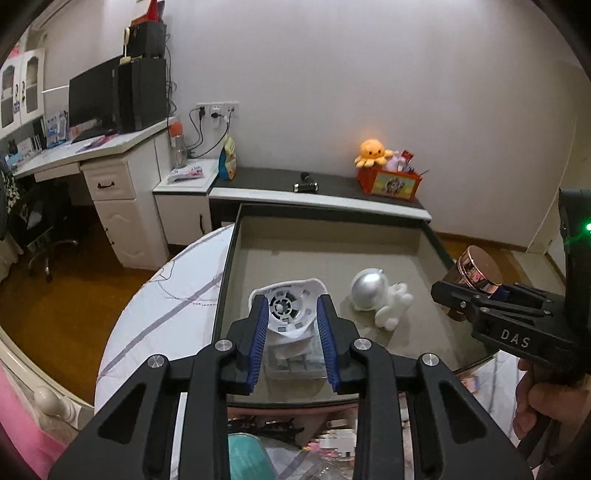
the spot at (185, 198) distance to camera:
0.99 meters
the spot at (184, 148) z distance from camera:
1.11 meters
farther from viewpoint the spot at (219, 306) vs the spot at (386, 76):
the spot at (386, 76)
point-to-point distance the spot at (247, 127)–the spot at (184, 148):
0.38 meters
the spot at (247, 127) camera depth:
1.15 meters
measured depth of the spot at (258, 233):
0.31 meters
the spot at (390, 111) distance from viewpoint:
1.07 meters
